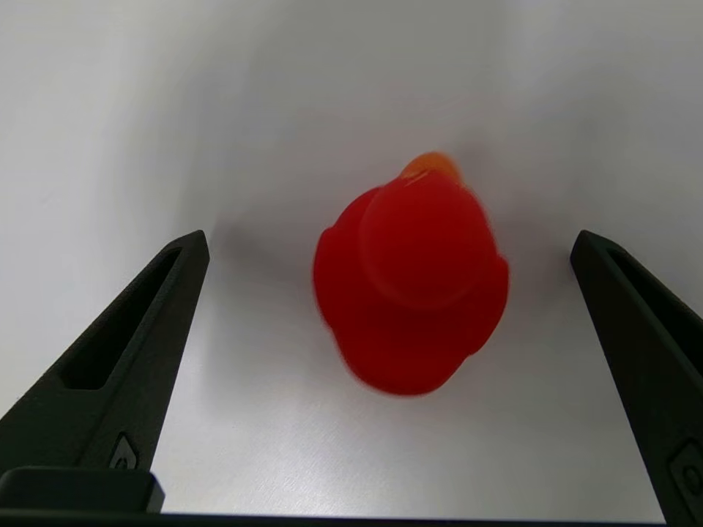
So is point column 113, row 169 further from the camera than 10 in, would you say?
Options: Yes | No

No

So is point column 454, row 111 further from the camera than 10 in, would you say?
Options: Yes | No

No

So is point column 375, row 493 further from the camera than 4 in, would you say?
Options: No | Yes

Yes

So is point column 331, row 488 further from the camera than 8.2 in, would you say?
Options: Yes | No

No

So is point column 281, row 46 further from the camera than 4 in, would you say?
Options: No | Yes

Yes

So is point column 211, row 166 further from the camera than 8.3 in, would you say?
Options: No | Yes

No

